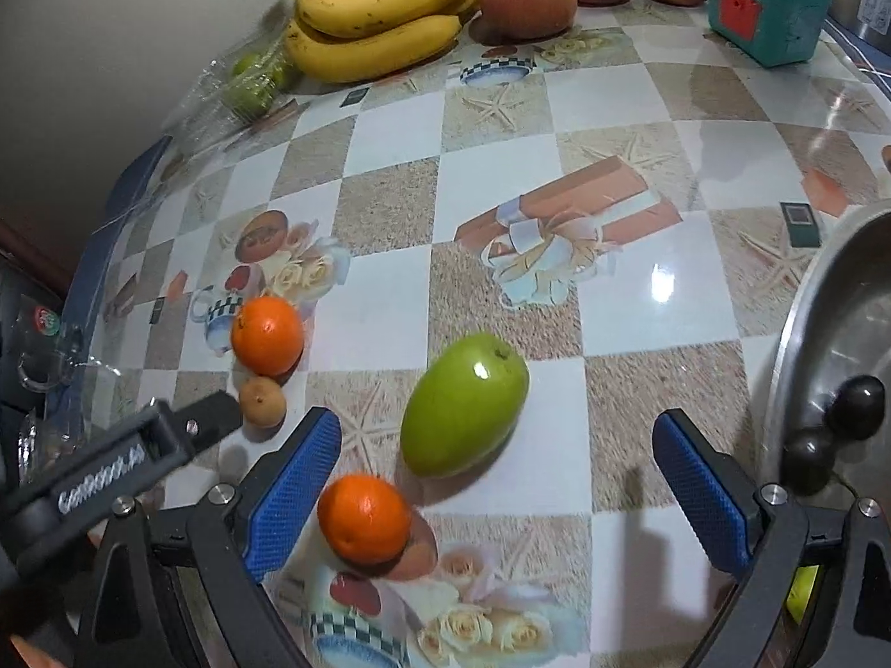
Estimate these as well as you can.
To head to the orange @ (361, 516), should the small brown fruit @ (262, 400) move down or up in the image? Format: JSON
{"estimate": "down"}
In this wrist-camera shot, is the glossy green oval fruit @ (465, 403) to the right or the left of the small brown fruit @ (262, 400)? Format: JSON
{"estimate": "right"}
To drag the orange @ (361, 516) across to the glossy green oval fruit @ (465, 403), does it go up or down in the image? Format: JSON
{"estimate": "up"}
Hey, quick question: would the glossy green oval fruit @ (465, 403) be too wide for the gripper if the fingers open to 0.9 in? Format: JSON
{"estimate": true}
